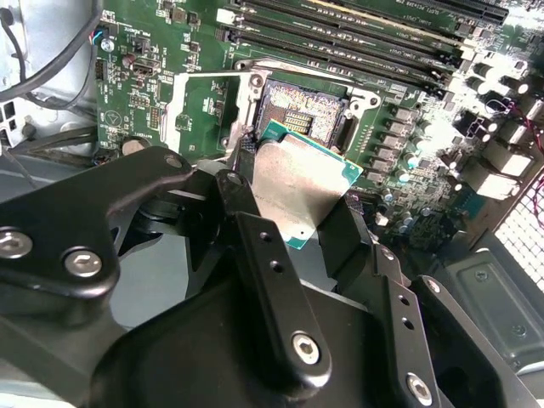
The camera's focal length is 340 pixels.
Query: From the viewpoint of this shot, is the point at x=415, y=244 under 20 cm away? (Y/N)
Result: N
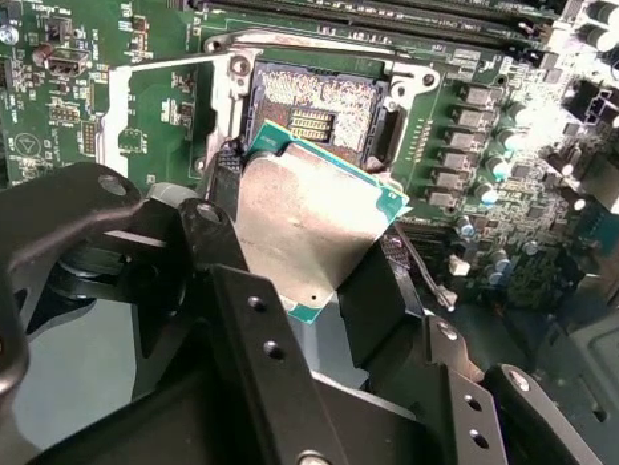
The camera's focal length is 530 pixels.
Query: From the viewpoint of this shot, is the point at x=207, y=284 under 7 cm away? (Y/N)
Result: N
